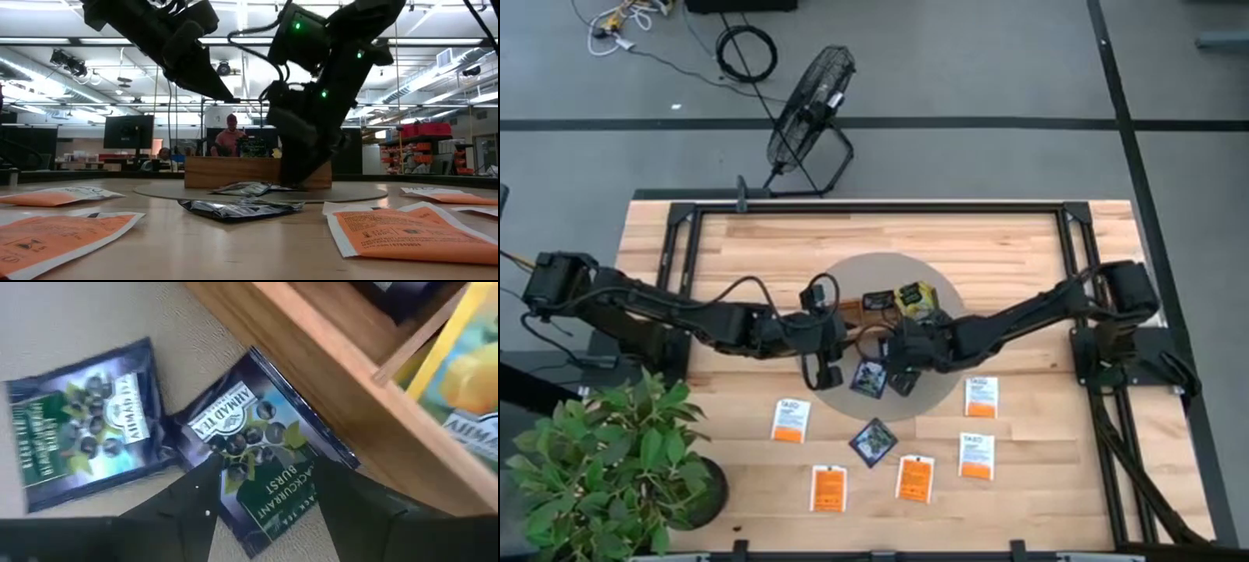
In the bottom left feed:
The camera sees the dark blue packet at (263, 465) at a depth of 0.11 m.
